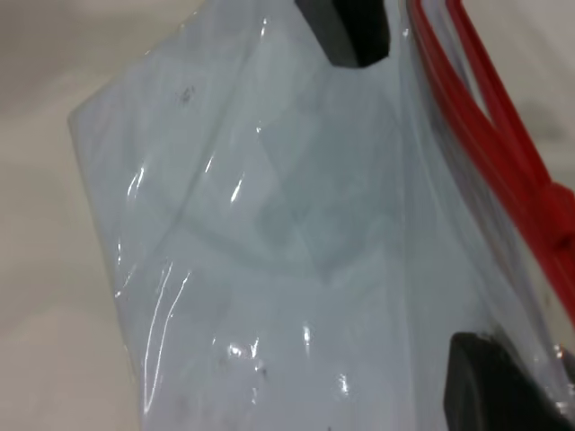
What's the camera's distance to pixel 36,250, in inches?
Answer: 12.7 inches.
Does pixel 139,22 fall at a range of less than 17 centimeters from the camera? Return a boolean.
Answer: False
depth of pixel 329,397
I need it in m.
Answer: 0.225 meters.
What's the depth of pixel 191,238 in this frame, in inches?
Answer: 10.8 inches.
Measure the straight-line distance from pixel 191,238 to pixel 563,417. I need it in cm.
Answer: 19.8 centimeters.
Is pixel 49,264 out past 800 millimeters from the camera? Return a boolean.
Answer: False
